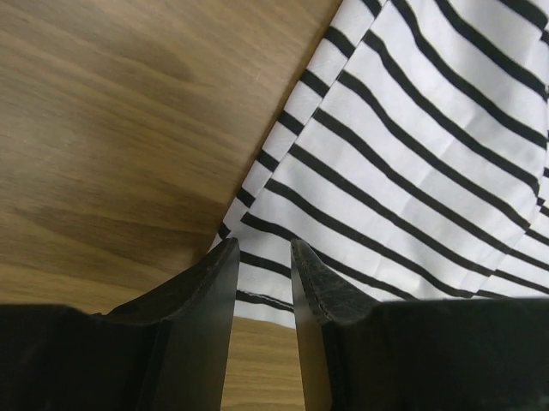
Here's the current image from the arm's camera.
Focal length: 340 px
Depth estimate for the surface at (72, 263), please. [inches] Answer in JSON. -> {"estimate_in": 5.4}
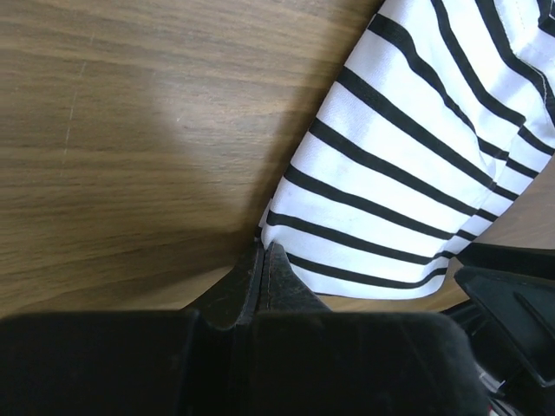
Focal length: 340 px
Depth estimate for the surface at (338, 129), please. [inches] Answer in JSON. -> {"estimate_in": 5.1}
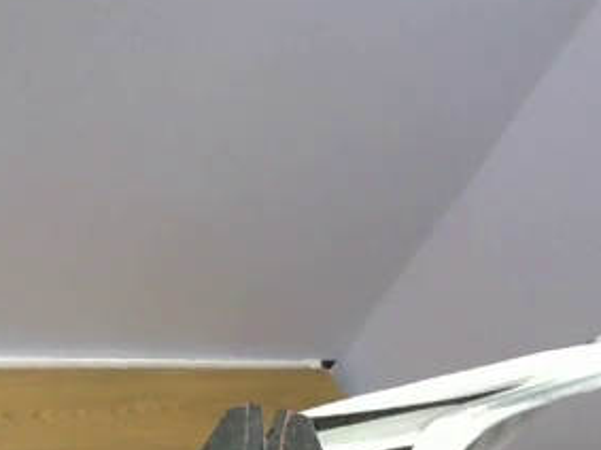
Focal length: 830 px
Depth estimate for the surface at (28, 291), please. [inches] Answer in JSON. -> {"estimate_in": 33.1}
